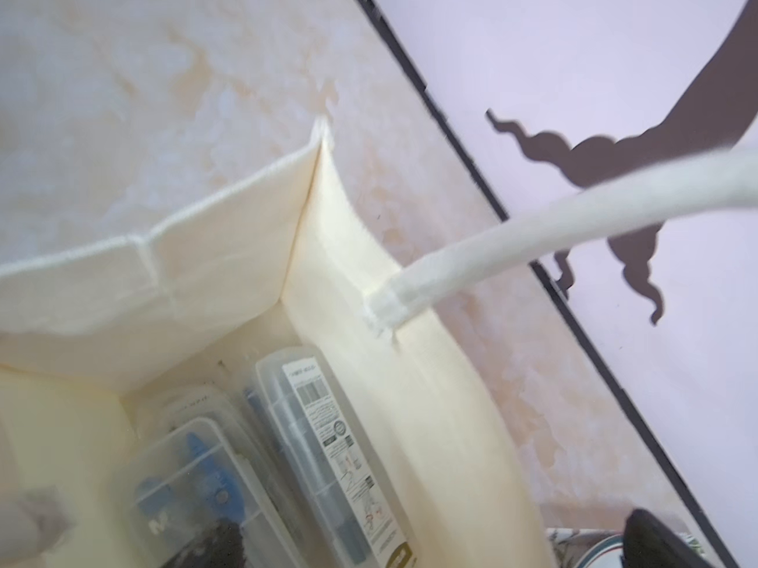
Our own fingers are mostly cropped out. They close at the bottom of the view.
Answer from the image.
(1) remaining gripper advance to the bag located at (x=56, y=327)?
Options: 1.6 centimeters | 6.3 centimeters | 3.2 centimeters
Solution: 3.2 centimeters
(2) What's the left-right separation from the fingertips to the bag located at (x=56, y=327)?
Options: 10.5 centimeters left | 10.5 centimeters right
Solution: 10.5 centimeters left
